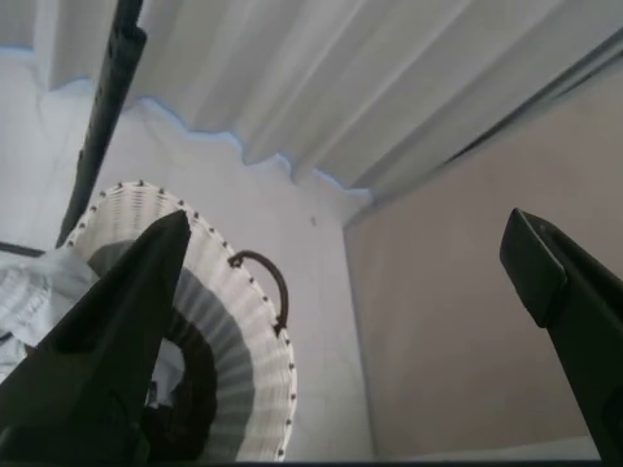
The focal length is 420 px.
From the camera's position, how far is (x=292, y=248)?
1.365m

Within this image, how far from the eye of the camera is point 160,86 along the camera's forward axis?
3.921 feet

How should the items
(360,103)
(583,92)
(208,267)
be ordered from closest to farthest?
(208,267) → (583,92) → (360,103)

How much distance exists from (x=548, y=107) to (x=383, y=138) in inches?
19.62

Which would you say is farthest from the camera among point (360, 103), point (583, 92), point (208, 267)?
point (360, 103)

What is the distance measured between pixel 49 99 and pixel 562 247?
4.177ft

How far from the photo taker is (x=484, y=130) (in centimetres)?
134.5

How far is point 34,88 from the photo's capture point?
108.2 centimetres

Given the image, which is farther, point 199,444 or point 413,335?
point 413,335

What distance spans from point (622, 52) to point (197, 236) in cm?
112.8

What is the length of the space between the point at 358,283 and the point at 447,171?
18.12 inches

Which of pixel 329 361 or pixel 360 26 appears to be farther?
pixel 329 361

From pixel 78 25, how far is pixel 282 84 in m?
0.512

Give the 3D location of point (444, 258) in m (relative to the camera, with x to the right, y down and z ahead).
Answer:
(0.370, 0.069, 1.162)

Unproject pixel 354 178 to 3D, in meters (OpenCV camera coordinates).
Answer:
(0.162, -0.208, 1.567)

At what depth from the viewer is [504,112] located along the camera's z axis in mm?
1281

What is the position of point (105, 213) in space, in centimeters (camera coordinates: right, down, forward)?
(-31.4, -3.1, 63.7)

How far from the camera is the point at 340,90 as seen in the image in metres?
1.179

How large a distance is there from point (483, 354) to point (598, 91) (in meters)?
0.669

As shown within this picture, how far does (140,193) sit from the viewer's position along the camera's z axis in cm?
66.1

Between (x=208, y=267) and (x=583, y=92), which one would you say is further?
(x=583, y=92)

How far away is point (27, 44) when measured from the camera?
1082 mm

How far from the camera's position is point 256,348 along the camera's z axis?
72.6cm
